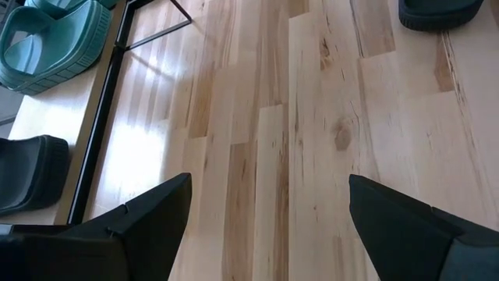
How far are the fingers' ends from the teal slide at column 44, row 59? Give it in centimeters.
43.7cm
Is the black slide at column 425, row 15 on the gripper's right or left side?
right
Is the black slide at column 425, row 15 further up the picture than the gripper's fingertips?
yes
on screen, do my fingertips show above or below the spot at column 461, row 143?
below
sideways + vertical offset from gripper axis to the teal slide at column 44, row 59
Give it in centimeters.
32.0cm left / 4.5cm up
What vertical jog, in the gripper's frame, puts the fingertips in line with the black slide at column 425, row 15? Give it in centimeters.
9.2cm up
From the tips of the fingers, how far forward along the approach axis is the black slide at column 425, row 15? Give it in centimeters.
20.3cm
